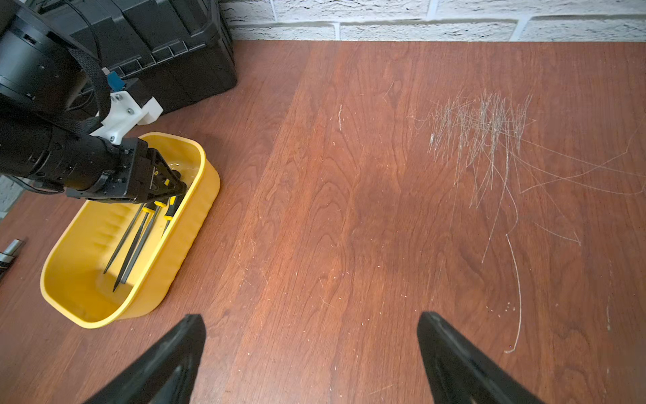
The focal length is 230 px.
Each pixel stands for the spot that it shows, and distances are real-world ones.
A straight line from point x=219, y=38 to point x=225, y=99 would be 9.5 centimeters long.
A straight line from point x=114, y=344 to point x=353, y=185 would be 38.1 centimeters long.
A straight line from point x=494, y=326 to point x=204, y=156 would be 39.0 centimeters long.
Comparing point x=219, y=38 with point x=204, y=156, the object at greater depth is point x=219, y=38.
